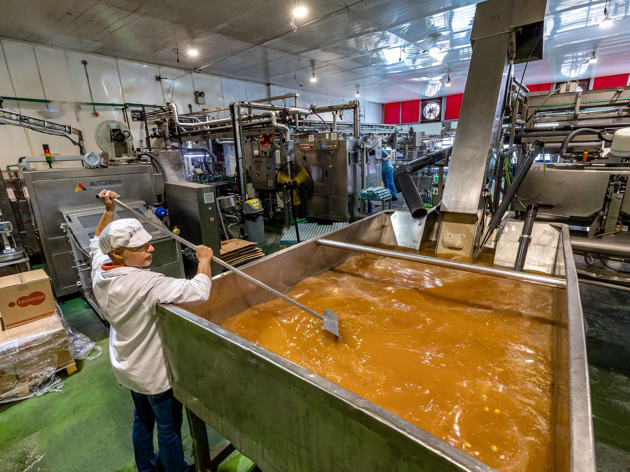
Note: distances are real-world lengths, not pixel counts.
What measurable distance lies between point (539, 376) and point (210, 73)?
905 cm

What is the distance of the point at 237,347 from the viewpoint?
2.87 ft

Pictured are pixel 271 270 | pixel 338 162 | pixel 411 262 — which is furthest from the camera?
pixel 338 162

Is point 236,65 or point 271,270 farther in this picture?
point 236,65

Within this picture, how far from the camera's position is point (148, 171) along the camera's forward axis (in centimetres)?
397

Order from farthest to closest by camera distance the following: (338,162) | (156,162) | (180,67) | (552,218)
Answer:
(180,67), (338,162), (156,162), (552,218)

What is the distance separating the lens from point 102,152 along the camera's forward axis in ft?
13.1

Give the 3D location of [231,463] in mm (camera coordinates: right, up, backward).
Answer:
(-492, -1331, -1762)

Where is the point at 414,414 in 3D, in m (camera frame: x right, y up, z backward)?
(0.34, -0.61, -1.06)

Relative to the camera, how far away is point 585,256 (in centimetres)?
277

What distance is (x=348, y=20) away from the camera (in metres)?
5.20

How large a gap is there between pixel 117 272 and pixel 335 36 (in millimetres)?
6267

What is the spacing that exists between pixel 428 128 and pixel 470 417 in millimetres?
15761

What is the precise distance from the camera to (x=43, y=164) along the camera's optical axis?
5.63 m

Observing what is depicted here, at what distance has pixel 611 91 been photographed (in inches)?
152

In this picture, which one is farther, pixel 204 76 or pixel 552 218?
pixel 204 76

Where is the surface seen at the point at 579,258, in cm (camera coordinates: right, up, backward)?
(397, -34, -478)

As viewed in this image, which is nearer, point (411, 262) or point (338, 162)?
point (411, 262)

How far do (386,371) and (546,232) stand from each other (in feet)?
5.64

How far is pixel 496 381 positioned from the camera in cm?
122

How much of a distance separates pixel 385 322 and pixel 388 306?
16 cm

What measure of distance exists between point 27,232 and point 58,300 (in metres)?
2.06

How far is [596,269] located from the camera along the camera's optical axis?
8.50ft
